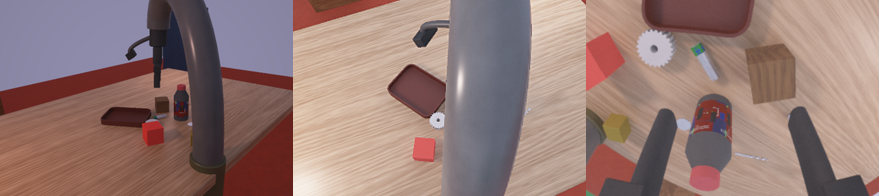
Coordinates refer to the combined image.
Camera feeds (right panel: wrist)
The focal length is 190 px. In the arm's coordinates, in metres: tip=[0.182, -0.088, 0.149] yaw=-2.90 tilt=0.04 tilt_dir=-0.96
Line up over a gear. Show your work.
Gear: pixel (651, 49)
Spot straight below the gripper: (733, 54)
Error right in the image ≈ -0.099 m
Error up in the image ≈ 0.014 m
Image right, in the arm's axes = (cos(yaw), sin(yaw)) = (cos(-2.90), sin(-2.90)) = (-0.971, -0.239)
Image up, in the arm's axes = (-sin(yaw), cos(yaw)) = (0.239, -0.971)
Move = error right * image right + error up * image up = -0.099 * (-0.971, -0.239) + 0.014 * (0.239, -0.971) = (0.099, 0.010) m
Goal = tip + move = (0.182, -0.088) + (0.099, 0.010) = (0.281, -0.078) m
Length of the move = sqrt(0.099^2 + 0.010^2) = 0.100 m
Lined up before moving (within 0.02 m)? 0.100 >= 0.02, so no
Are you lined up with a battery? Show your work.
Battery: pixel (705, 61)
Spot straight below the gripper: (733, 54)
Error right in the image ≈ -0.033 m
Error up in the image ≈ -0.003 m
Image right, in the arm's axes = (cos(yaw), sin(yaw)) = (cos(-2.90), sin(-2.90)) = (-0.971, -0.239)
Image up, in the arm's axes = (-sin(yaw), cos(yaw)) = (0.239, -0.971)
Move = error right * image right + error up * image up = -0.033 * (-0.971, -0.239) + (-0.003) * (0.239, -0.971) = (0.031, 0.011) m
Goal = tip + move = (0.182, -0.088) + (0.031, 0.011) = (0.213, -0.077) m
Length of the move = sqrt(0.031^2 + 0.011^2) = 0.033 m
Lined up (within 0.02 m)? 0.033 >= 0.02, so no
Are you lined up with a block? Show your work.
Block: pixel (771, 73)
Spot straight below the gripper: (733, 54)
Error right in the image ≈ 0.040 m
Error up in the image ≈ -0.003 m
Image right, in the arm's axes = (cos(yaw), sin(yaw)) = (cos(-2.90), sin(-2.90)) = (-0.971, -0.239)
Image up, in the arm's axes = (-sin(yaw), cos(yaw)) = (0.239, -0.971)
Move = error right * image right + error up * image up = 0.040 * (-0.971, -0.239) + (-0.003) * (0.239, -0.971) = (-0.040, -0.007) m
Goal = tip + move = (0.182, -0.088) + (-0.040, -0.007) = (0.142, -0.095) m
Length of the move = sqrt((-0.040)^2 + (-0.007)^2) = 0.041 m
Lined up (within 0.02 m)? 0.041 >= 0.02, so no
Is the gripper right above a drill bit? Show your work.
Drill bit: pixel (750, 156)
Spot straight below the gripper: (733, 54)
Error right in the image ≈ 0.030 m
Error up in the image ≈ -0.192 m
Image right, in the arm's axes = (cos(yaw), sin(yaw)) = (cos(-2.90), sin(-2.90)) = (-0.971, -0.239)
Image up, in the arm's axes = (-sin(yaw), cos(yaw)) = (0.239, -0.971)
Move = error right * image right + error up * image up = 0.030 * (-0.971, -0.239) + (-0.192) * (0.239, -0.971) = (-0.075, 0.179) m
Goal = tip + move = (0.182, -0.088) + (-0.075, 0.179) = (0.107, 0.091) m
Length of the move = sqrt((-0.075)^2 + 0.179^2) = 0.194 m
Lined up (within 0.02 m)? 0.194 >= 0.02, so no
